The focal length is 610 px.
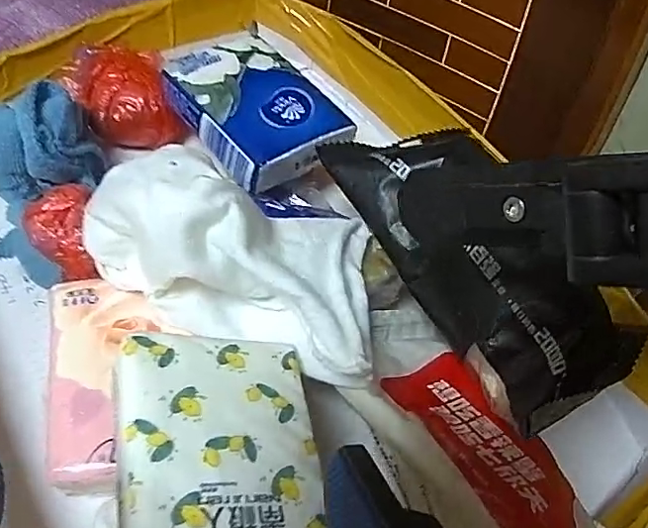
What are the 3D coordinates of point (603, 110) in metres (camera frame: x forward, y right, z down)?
(0.760, 0.396, -0.207)

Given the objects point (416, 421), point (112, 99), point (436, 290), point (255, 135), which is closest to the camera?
point (416, 421)

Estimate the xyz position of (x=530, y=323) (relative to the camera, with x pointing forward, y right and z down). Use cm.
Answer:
(18.3, 6.6, 1.7)

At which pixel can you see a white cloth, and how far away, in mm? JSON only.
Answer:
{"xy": [228, 241], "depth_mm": 179}

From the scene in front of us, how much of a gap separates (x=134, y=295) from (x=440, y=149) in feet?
0.399

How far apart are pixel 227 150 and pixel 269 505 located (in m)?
0.145

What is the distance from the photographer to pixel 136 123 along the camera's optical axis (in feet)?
0.881

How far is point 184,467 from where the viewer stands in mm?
144

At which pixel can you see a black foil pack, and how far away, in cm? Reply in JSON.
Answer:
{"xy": [486, 291], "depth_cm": 19.5}

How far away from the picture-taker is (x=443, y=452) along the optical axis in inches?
6.71

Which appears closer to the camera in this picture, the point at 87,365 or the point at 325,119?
the point at 87,365

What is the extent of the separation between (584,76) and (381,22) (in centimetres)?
31.3

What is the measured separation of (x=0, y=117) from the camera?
22.5 cm

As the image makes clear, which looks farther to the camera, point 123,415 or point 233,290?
point 233,290

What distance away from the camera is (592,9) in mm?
686

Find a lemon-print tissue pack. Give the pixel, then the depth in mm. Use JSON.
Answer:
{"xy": [218, 478], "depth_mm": 145}

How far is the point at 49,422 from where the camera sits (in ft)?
0.578

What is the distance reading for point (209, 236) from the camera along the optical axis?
181mm

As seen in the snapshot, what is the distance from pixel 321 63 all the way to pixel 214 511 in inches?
9.99

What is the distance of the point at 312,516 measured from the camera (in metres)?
0.149

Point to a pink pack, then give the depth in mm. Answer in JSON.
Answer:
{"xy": [75, 382], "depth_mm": 183}
